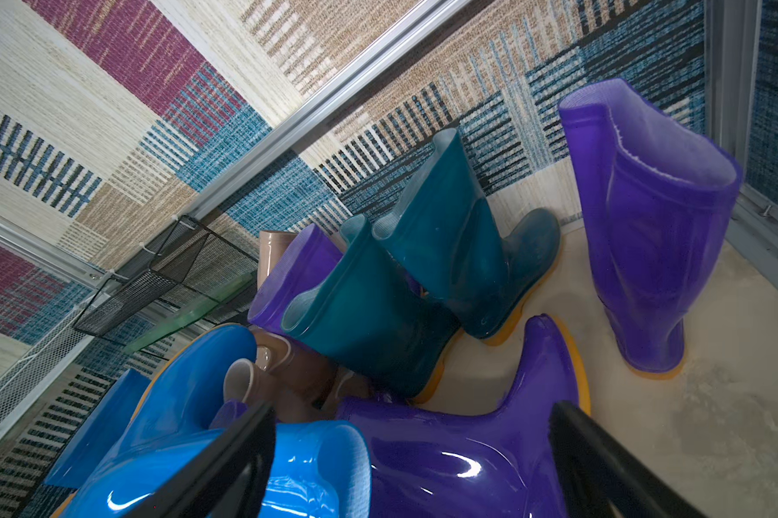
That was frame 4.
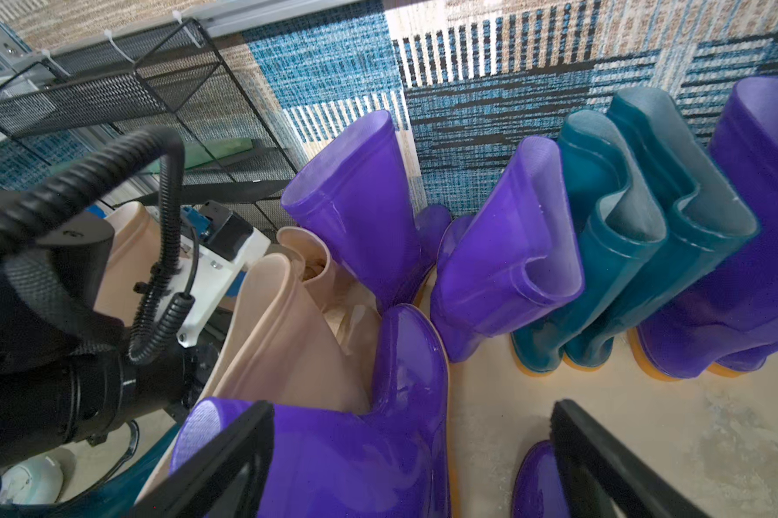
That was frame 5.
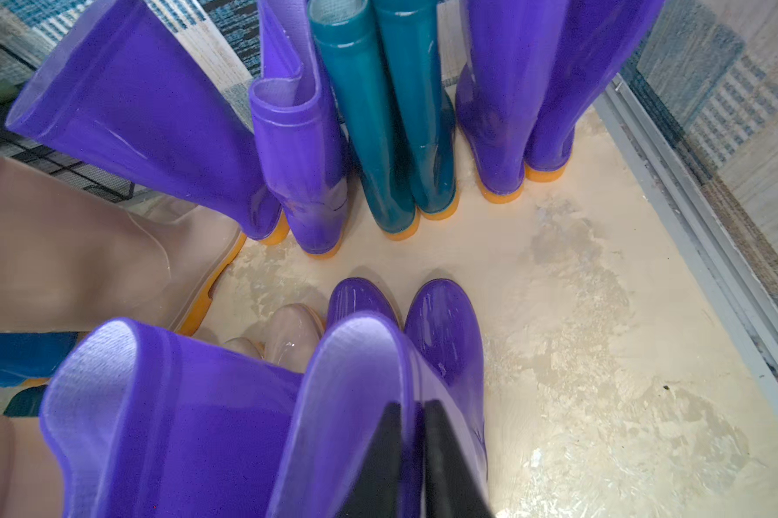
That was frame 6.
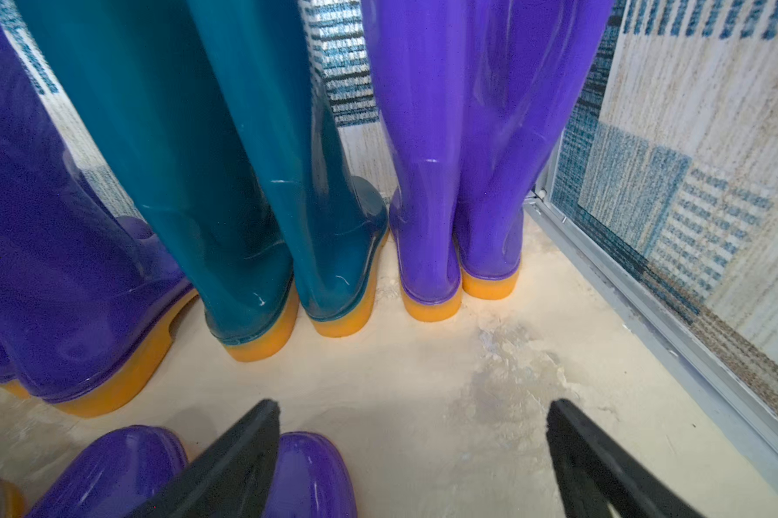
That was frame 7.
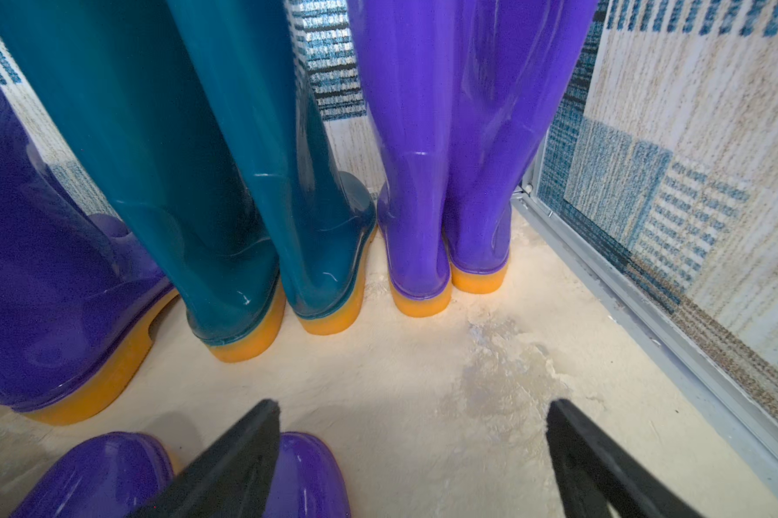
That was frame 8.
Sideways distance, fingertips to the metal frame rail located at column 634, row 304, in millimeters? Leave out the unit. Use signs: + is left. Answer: -221
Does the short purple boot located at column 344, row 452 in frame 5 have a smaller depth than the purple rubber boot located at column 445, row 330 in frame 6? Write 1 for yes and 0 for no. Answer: 1
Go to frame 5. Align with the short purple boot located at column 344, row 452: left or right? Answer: left
